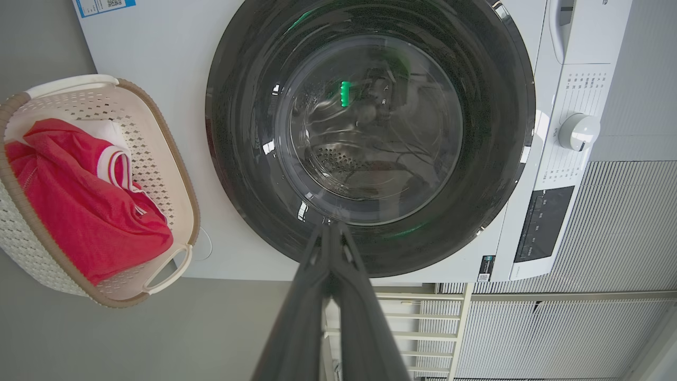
Is pixel (112, 236) or is pixel (157, 53) the farther one from the camera?
Answer: pixel (157, 53)
I want to know how far pixel (567, 14) is from the camera. Answer in centimeters. Leave out the unit.
Answer: 29.3
how far is it the round knob seen at (578, 130) to the cream basket seen at (158, 159)
Answer in centimeters. Leave out the unit.
Answer: 63.5
Depth to the cream basket seen at (158, 159), please. Answer in centimeters. Leave out the unit.
Answer: 42.2
Calculate the distance from pixel (112, 236) to the white washing machine seen at (158, 64). Answer in centimeters. Leave out the unit.
Answer: 25.7
Give an estimate of the distance between pixel (401, 273) and pixel (157, 53). Answer in centimeters. Leave out the unit.
Answer: 50.4
Tell me which of the white washing machine seen at (158, 64) and pixel (475, 314) sits nearer to the lens.
Answer: white washing machine seen at (158, 64)
Measure how far pixel (444, 119) and pixel (475, 314) are from each other. Answer in centimeters. Leave out the unit.
Answer: 145.3
